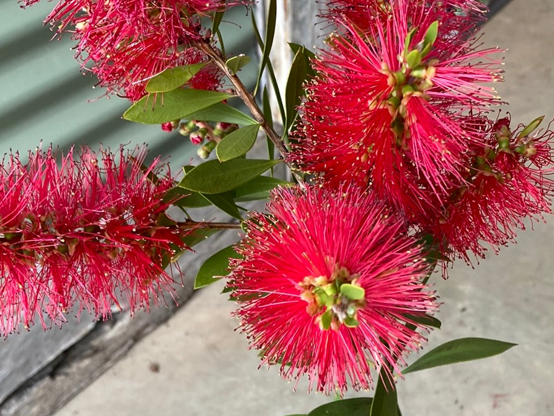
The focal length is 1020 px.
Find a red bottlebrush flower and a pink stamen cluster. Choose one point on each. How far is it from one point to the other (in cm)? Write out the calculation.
Red bottlebrush flower: pixel (397, 106), depth ≈ 28.8 cm
Pink stamen cluster: pixel (330, 285), depth ≈ 27.7 cm
Gap across the image ≈ 5.2 cm
Depth gap = 28.8 - 27.7 = 1.1 cm
Total distance = √(gap across the image² + depth gap²) = √(5.2² + 1.1²) = 5.3 cm
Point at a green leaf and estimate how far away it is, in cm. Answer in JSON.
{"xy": [459, 352], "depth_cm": 37.6}
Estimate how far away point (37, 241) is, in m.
0.307
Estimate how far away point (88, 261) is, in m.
0.321
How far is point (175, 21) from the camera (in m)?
0.299
